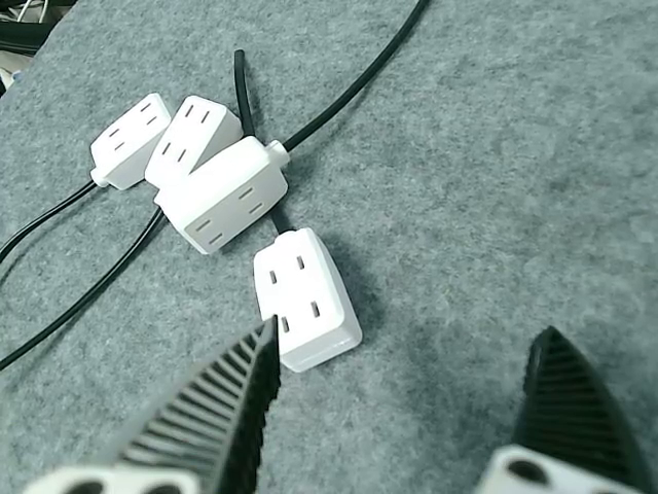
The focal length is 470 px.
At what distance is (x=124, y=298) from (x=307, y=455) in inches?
4.38

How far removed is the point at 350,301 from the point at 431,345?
32 millimetres

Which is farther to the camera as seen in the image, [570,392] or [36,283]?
[36,283]

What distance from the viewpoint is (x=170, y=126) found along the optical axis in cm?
21.8

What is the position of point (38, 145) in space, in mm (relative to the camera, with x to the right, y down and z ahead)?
(-177, -63, 296)

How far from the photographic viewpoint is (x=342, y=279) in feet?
0.576

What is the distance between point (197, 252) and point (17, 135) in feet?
0.626

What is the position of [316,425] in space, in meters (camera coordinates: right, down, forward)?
(-0.001, 0.061, 0.158)

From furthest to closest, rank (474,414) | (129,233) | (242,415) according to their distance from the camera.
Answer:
(129,233) > (474,414) > (242,415)

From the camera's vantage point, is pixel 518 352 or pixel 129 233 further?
pixel 129 233

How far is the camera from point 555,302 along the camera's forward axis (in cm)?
14.8

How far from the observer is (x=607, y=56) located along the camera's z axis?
0.170 m

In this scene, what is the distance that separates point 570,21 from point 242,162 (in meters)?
0.139

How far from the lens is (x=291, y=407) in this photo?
0.163m

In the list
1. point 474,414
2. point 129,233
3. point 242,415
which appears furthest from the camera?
point 129,233

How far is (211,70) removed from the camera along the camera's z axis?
10.35 inches

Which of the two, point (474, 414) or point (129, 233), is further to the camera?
point (129, 233)

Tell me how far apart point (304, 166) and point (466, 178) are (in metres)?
0.069

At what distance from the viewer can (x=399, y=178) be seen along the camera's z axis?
184 millimetres

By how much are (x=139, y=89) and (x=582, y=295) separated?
0.256 metres

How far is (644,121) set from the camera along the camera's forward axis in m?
0.157

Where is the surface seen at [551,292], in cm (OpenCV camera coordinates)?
(7.4, 1.5, 14.9)

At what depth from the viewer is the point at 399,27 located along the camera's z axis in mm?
221
